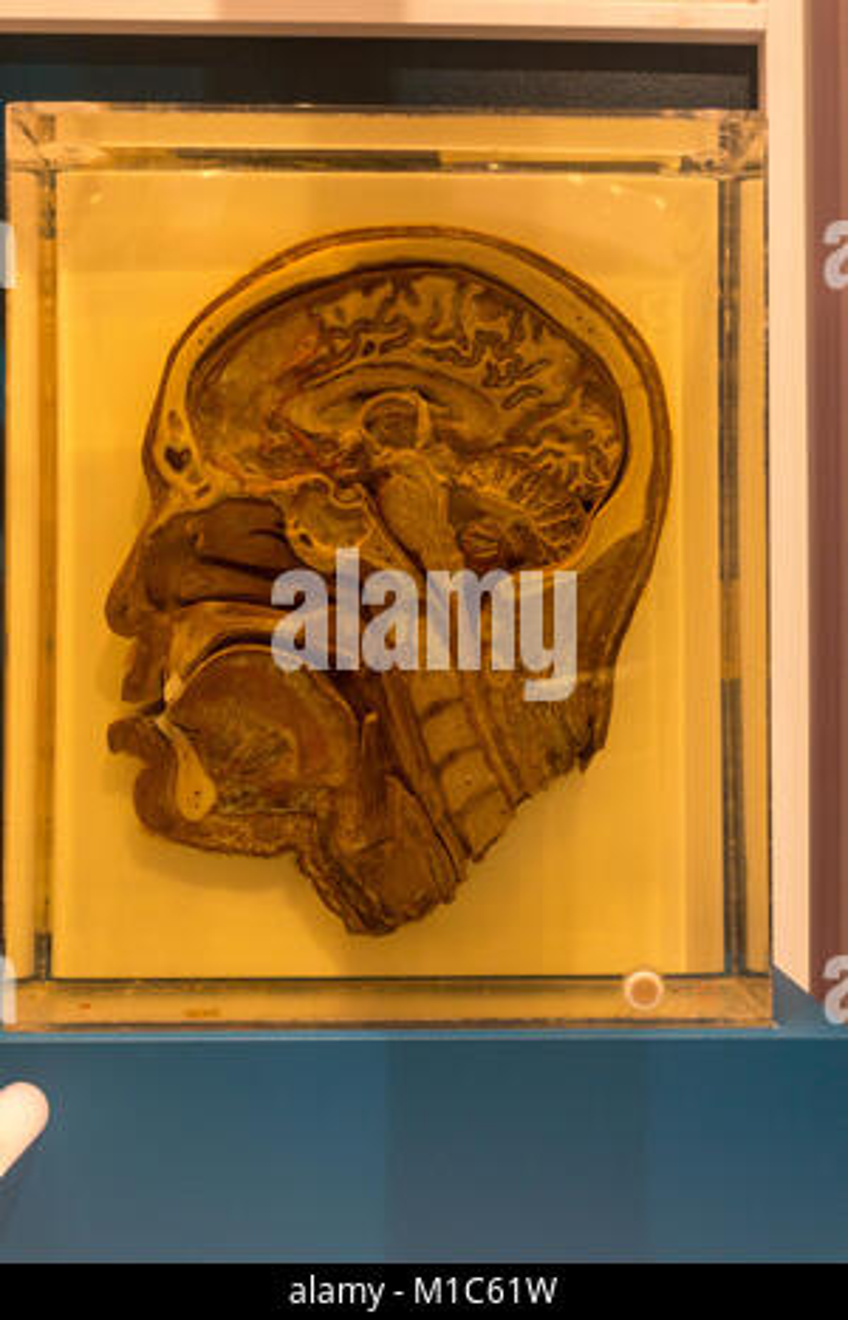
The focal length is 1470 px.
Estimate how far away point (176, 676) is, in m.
0.54
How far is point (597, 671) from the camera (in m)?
0.54
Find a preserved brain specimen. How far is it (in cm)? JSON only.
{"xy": [414, 487], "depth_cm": 53.8}
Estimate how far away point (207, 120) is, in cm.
54.4
